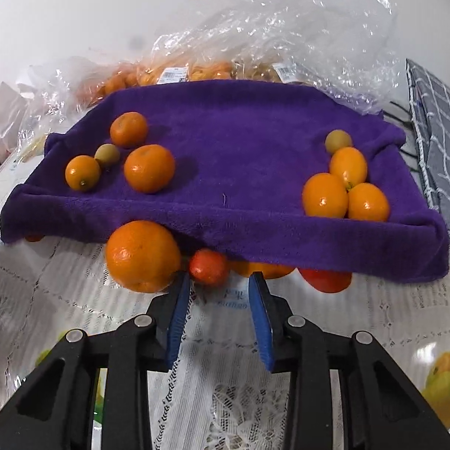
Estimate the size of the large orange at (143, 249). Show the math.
Real span ≈ 3.8 cm
Opposite edges: (143, 220), (143, 292)
Span in pixels = 292 - 220 = 72 px
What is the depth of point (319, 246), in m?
0.116
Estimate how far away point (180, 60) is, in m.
0.310
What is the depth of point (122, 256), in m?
0.106
